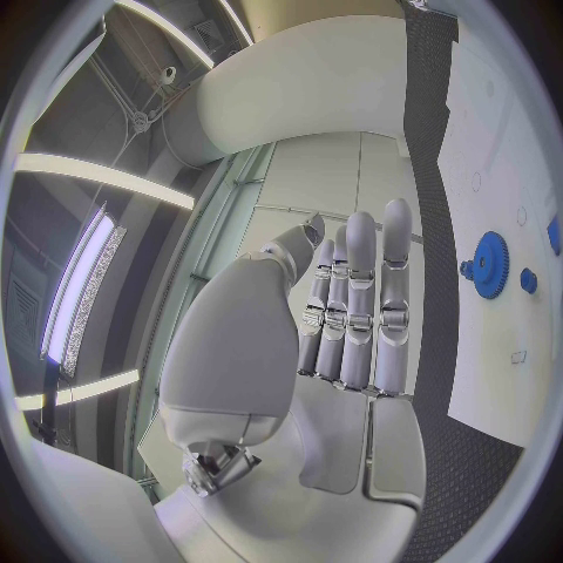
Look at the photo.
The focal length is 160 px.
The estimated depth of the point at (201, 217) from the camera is 1706 mm.
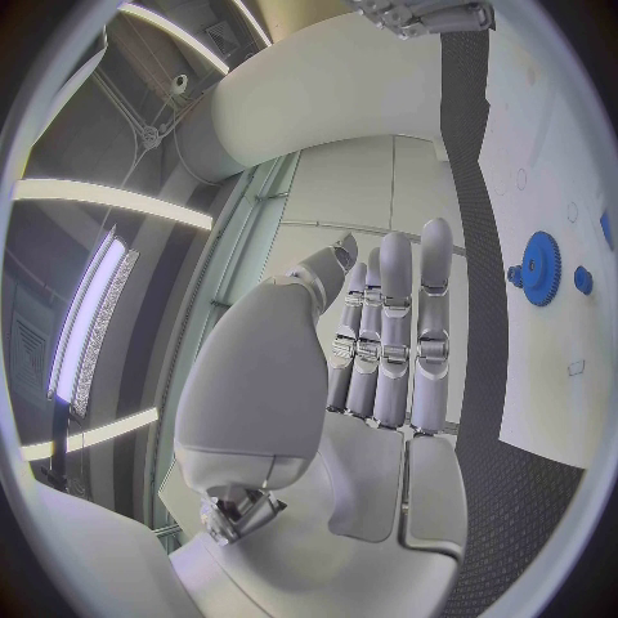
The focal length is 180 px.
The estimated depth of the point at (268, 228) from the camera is 1723 mm.
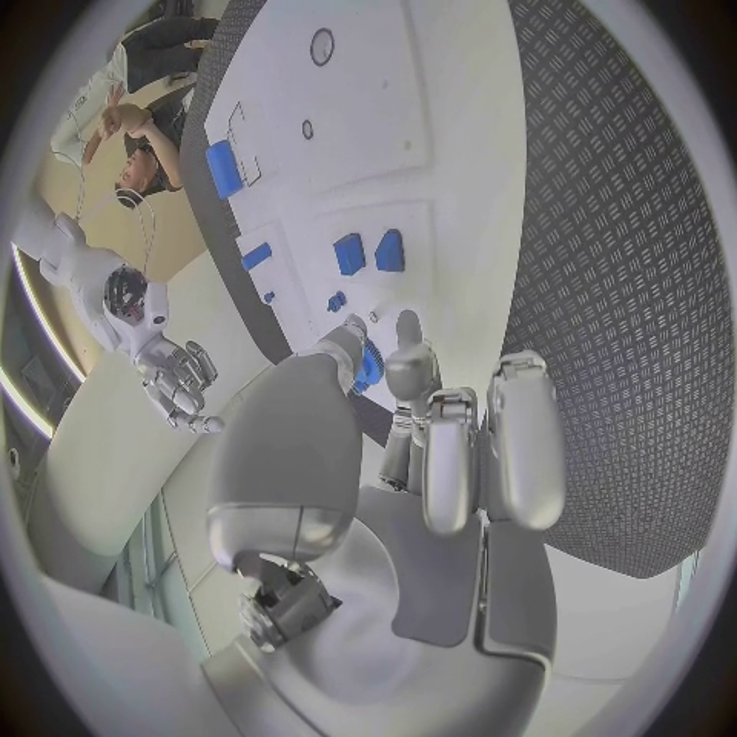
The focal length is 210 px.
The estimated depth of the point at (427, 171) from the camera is 95 mm.
